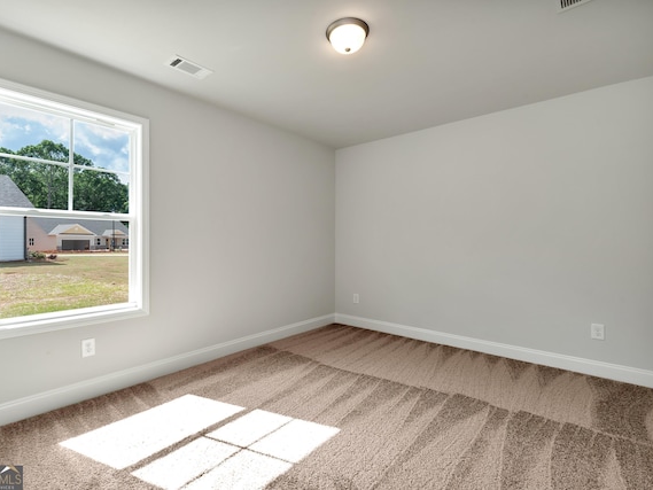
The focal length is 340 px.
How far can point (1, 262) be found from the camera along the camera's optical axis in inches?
87.2

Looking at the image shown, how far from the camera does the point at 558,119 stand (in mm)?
3224

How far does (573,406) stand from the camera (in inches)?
98.5

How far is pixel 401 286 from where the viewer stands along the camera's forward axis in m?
4.30

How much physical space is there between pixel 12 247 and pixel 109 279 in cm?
67

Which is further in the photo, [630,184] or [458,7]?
[630,184]

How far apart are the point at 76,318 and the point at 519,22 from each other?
3.58 metres

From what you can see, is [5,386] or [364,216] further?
[364,216]

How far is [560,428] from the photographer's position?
2.21m

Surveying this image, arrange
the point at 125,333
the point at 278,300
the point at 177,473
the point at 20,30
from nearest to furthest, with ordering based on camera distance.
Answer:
1. the point at 177,473
2. the point at 20,30
3. the point at 125,333
4. the point at 278,300

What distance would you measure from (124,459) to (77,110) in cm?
239

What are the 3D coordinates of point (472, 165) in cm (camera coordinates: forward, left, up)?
(374, -157, 86)

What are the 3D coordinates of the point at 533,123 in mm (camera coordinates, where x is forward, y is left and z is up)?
(3352, -1984, 1172)

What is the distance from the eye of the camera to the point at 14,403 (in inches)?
85.6

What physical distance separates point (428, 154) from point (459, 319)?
1.92 metres

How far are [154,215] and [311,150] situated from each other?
2277mm

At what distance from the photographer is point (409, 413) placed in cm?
239

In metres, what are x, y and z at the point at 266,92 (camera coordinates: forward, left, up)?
(3.07, 0.54, 1.38)

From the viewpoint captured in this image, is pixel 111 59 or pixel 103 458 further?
pixel 111 59

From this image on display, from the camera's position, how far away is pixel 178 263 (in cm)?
307

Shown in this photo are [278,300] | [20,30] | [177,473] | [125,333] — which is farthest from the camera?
[278,300]

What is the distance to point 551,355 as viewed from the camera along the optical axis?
3.27 metres

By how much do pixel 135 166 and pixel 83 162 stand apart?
373 mm
